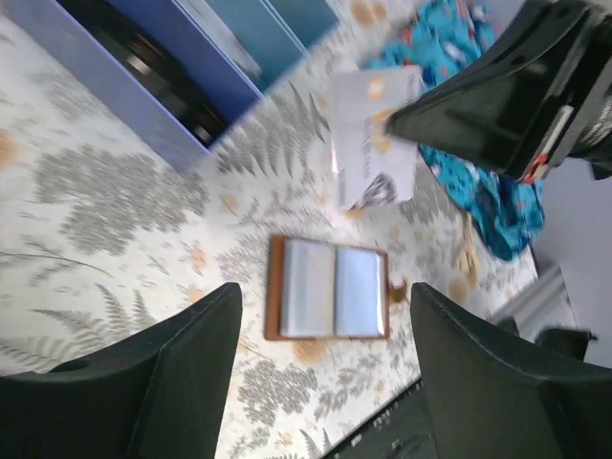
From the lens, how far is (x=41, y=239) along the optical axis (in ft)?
1.02

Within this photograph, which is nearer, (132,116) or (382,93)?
(382,93)

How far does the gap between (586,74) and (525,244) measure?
0.42 metres

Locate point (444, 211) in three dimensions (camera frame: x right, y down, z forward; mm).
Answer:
(200, -26, 583)

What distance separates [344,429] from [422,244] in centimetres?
25.2

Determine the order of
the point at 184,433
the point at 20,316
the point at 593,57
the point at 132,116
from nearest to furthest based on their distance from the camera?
the point at 184,433 → the point at 593,57 → the point at 20,316 → the point at 132,116

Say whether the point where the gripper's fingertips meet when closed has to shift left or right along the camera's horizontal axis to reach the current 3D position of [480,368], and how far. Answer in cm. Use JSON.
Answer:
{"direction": "right", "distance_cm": 2.7}

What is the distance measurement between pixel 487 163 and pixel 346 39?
35.1cm

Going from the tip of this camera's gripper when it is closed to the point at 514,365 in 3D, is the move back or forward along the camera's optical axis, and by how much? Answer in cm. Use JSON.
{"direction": "back", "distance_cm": 8.0}

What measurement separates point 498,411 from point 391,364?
1.412ft

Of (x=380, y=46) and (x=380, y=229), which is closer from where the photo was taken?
(x=380, y=229)

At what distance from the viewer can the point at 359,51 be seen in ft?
1.76

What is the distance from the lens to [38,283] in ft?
1.00

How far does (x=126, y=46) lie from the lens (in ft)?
1.13

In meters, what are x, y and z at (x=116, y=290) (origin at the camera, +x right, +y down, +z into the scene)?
(-0.149, 0.048, 0.332)

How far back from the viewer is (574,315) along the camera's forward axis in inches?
29.84

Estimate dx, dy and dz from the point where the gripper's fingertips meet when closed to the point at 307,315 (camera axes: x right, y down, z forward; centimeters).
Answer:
(-0.6, 6.5, 26.2)

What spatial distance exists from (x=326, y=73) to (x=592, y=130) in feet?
1.07

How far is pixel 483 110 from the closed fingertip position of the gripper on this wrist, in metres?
0.15

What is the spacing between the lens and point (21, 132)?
0.32 meters

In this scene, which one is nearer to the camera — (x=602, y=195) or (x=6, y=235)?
(x=6, y=235)

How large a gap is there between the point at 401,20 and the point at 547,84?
0.44 meters

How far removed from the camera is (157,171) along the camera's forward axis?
0.37m

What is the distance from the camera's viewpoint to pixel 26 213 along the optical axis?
0.31 m

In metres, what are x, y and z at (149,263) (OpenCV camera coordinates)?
(-0.129, 0.028, 0.350)

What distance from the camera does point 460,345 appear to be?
94 mm

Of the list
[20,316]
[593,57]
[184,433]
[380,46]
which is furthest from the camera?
[380,46]
